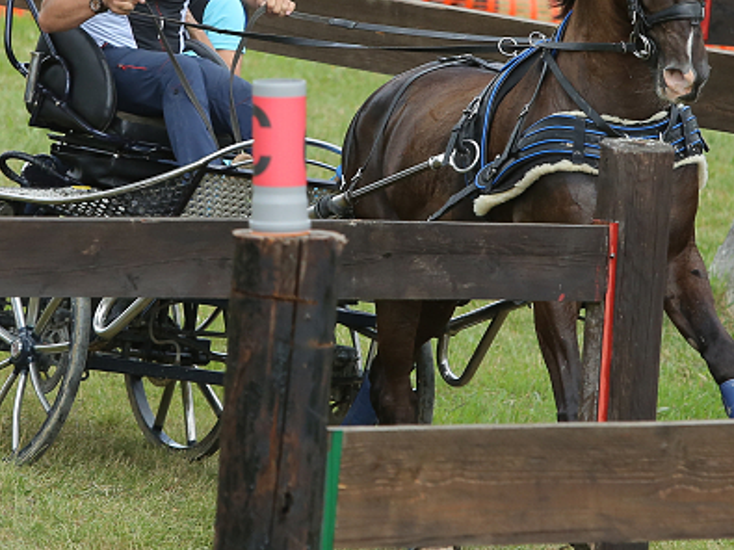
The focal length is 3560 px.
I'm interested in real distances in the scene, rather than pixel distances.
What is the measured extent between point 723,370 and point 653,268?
6.96ft

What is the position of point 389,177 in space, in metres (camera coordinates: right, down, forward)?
(0.06, -0.28, 10.36)

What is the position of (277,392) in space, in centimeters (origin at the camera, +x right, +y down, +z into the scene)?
(-13, 18, 536)

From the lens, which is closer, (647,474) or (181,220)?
(647,474)

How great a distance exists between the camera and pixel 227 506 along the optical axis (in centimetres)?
544

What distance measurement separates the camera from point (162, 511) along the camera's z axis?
34.2 ft

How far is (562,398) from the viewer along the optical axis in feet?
30.5

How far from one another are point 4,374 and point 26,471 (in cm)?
226

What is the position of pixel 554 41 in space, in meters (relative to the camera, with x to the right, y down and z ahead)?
(0.51, -0.64, 9.71)

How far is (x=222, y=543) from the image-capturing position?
5.46 metres

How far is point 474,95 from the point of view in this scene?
410 inches

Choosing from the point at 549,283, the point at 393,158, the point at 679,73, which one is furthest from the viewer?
the point at 393,158

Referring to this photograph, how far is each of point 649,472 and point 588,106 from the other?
3.77 meters

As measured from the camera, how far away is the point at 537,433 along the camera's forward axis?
5529 mm

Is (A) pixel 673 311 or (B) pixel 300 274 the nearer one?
(B) pixel 300 274

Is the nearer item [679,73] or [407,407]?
[679,73]

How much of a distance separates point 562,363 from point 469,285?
1684 mm

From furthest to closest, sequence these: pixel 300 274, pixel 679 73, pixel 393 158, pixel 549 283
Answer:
pixel 393 158 → pixel 679 73 → pixel 549 283 → pixel 300 274

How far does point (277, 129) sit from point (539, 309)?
399 centimetres

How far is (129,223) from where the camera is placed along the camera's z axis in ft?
24.6

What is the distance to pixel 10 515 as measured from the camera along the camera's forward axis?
10.0 m

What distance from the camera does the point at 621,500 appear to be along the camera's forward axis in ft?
18.4

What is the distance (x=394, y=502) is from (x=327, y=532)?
0.12 metres
